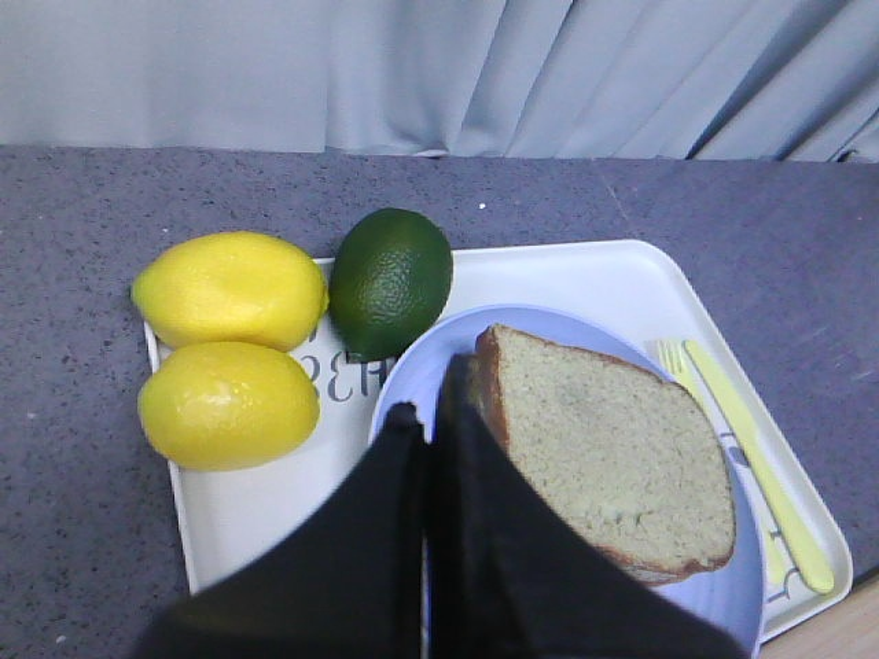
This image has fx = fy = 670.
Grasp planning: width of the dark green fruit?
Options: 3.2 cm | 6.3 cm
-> 6.3 cm
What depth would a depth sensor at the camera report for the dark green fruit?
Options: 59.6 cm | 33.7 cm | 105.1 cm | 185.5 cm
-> 33.7 cm
